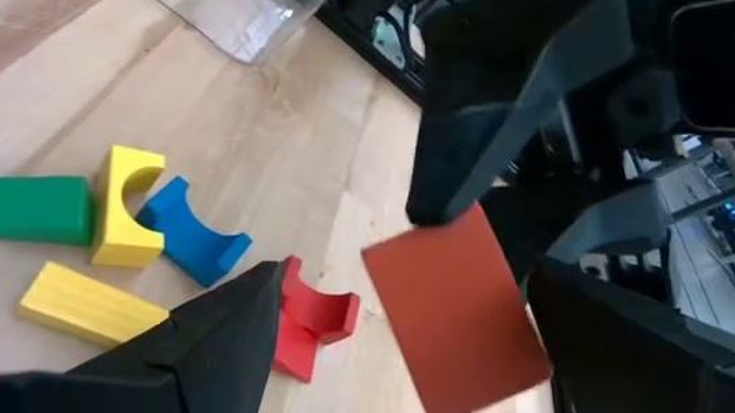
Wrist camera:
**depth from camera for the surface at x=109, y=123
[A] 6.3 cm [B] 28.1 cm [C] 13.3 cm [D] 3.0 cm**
B

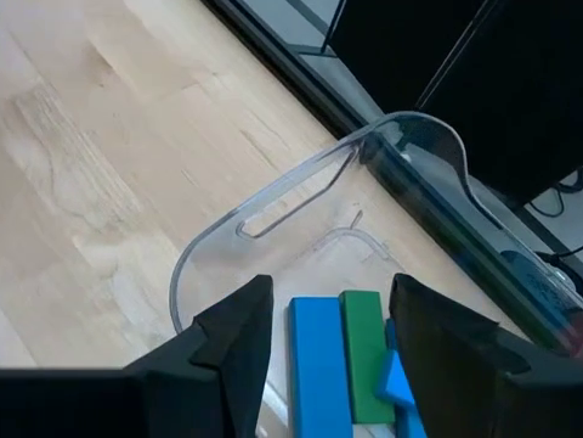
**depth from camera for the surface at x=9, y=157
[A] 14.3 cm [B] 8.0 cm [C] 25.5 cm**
C

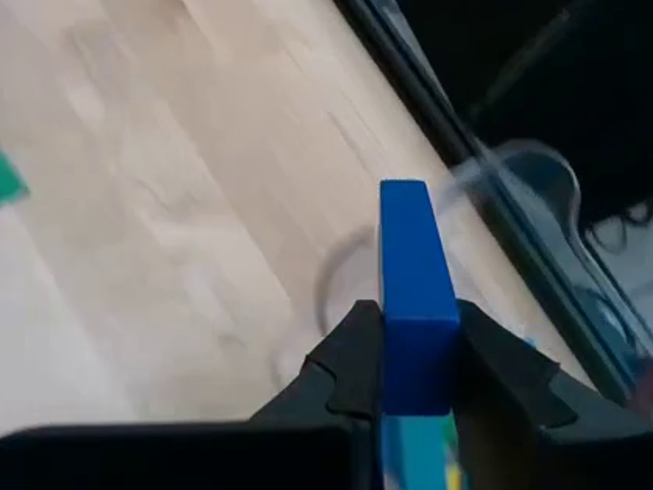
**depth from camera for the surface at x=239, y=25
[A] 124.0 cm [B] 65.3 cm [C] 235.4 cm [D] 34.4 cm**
D

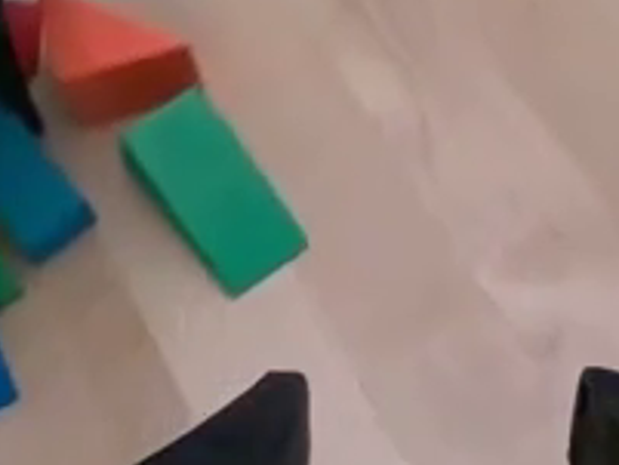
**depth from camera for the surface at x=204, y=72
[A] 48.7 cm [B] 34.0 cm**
B

